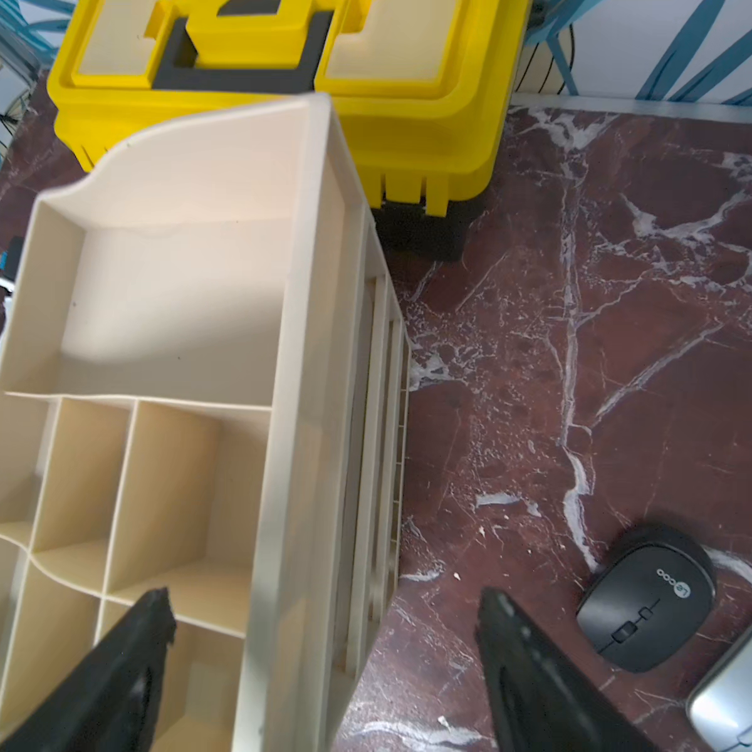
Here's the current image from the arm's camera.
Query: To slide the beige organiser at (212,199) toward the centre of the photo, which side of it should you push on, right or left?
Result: Left
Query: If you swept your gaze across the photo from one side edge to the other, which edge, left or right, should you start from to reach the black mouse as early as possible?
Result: Right
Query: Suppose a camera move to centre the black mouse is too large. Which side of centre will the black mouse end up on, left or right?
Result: Left
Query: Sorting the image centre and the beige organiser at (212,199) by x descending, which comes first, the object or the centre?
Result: The centre
